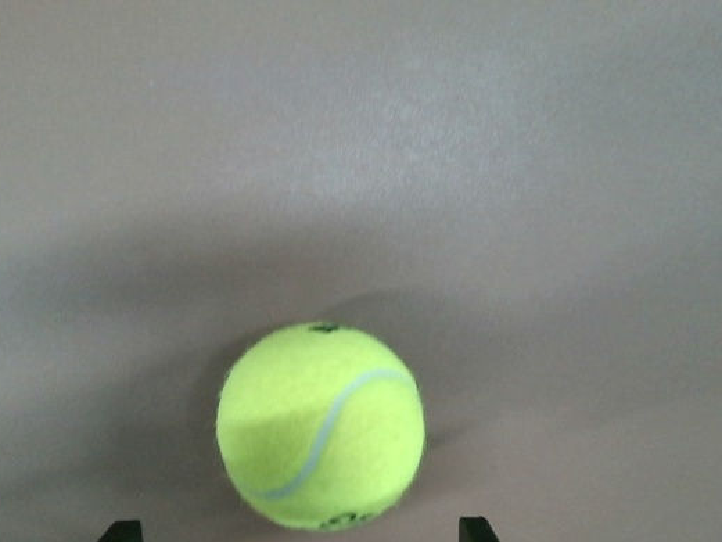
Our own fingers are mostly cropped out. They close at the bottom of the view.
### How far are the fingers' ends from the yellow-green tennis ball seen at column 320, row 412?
3.8 centimetres.

